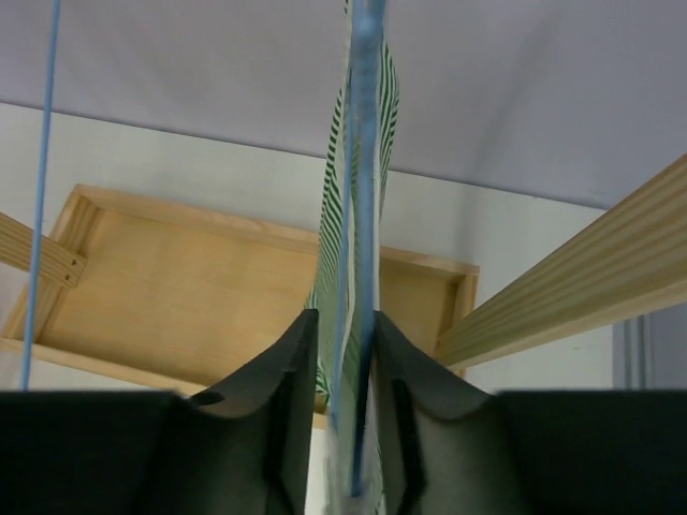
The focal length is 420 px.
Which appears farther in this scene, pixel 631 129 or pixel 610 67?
pixel 631 129

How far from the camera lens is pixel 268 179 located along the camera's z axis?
0.649 metres

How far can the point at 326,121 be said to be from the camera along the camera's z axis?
1.877 feet

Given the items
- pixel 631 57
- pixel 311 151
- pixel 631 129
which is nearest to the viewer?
pixel 631 57

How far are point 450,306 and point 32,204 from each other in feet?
2.100

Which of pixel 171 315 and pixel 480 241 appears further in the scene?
pixel 480 241

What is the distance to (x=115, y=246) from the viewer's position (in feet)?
1.982

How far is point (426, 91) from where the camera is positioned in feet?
1.583

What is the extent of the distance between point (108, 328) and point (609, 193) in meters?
0.726

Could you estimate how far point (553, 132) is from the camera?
504 mm

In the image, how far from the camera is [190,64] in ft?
1.701

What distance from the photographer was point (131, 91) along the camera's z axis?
59.6cm

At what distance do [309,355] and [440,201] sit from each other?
1.849ft

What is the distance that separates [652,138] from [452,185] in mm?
255

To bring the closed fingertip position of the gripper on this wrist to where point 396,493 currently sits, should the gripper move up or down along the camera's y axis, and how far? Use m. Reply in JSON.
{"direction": "down", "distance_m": 0.019}

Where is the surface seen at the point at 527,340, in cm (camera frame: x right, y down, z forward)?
(11.4, 5.0, 26.5)

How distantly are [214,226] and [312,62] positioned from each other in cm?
25.5

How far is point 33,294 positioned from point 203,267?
0.655 feet

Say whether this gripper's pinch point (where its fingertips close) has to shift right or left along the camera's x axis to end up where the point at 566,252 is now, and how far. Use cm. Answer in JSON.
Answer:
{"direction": "right", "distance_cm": 12.0}

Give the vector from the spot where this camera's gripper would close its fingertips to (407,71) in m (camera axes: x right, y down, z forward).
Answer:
(0.067, -0.230, 0.311)

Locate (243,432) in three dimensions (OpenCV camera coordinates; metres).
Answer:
(-0.011, 0.018, 0.044)

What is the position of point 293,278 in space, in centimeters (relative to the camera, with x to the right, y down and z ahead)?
(-7.6, 2.3, 59.1)

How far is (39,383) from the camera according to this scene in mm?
547

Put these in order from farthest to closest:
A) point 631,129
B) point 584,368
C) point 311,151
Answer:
point 311,151 → point 584,368 → point 631,129

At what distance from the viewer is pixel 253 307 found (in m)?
0.577

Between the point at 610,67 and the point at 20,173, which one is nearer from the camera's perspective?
the point at 610,67

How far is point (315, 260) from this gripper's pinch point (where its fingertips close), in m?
0.454
